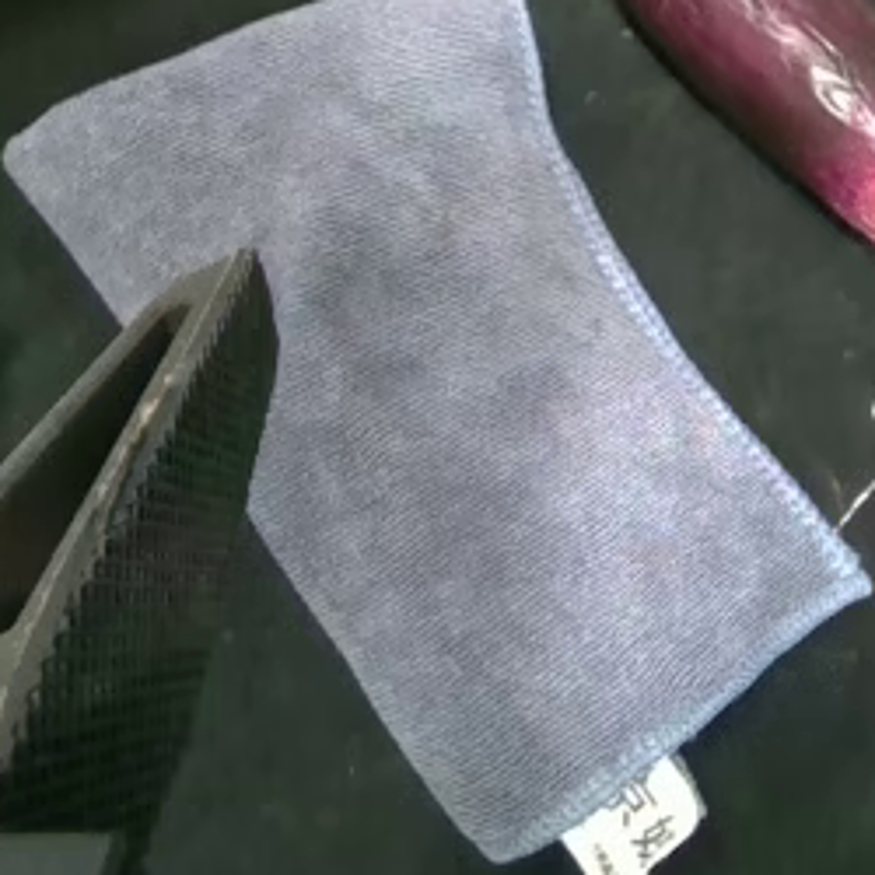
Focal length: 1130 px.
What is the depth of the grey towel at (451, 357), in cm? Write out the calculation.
Actual size ≈ 16.7 cm
Opposite edges: (232, 37), (704, 727)
Size in pixels = √((704 - 232)² + (727 - 37)²) = 836 px
Distance = focal length × actual size / size in pixels = 1130 × 16.7 / 836 = 22.6 cm
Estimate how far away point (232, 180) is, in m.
0.219
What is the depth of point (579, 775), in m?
0.211
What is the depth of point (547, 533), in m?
0.225
